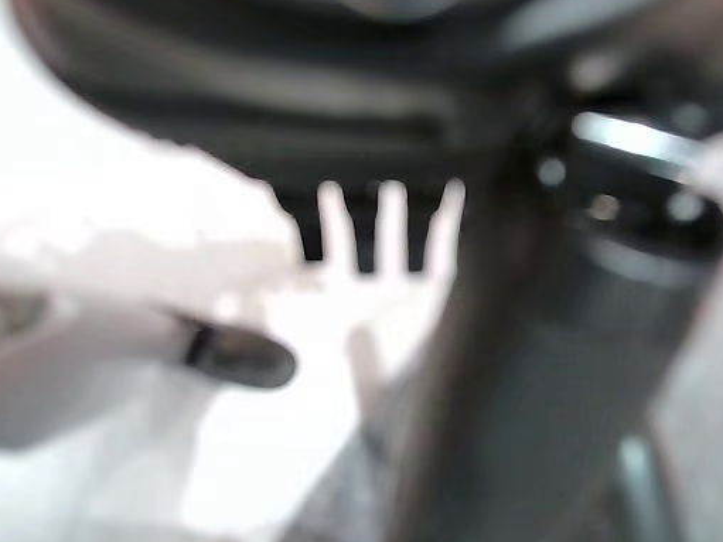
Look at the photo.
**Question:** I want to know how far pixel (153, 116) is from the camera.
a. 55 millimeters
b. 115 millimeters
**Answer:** a. 55 millimeters

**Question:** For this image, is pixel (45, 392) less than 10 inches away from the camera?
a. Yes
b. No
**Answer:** a. Yes

